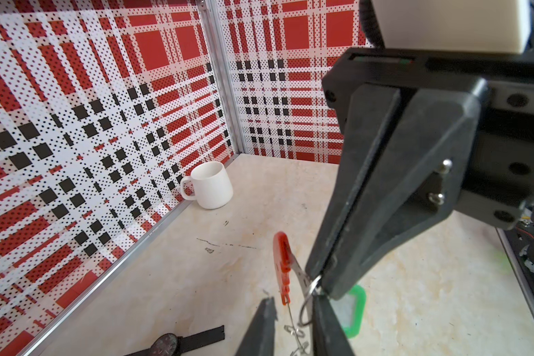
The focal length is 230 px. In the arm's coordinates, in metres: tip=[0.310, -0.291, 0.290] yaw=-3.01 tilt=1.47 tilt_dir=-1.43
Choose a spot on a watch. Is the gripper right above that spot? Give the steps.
Watch: pixel (163, 349)
Spot straight below the gripper: below the image
Error right in the image ≈ -0.227 m
Error up in the image ≈ 0.106 m
Image right, in the arm's axes = (cos(yaw), sin(yaw)) = (cos(-3.01), sin(-3.01)) = (-0.991, -0.131)
Image up, in the arm's axes = (-sin(yaw), cos(yaw)) = (0.131, -0.991)
Move = error right × image right + error up × image up = -0.227 × (-0.991, -0.131) + 0.106 × (0.131, -0.991) = (0.239, -0.075) m
Target = tip + move = (0.310, -0.291) + (0.239, -0.075) = (0.549, -0.366) m
Length of the move = √(0.239² + (-0.075)²) = 0.250 m
Lined up (within 0.02 m)? 0.250 ≥ 0.02, so no
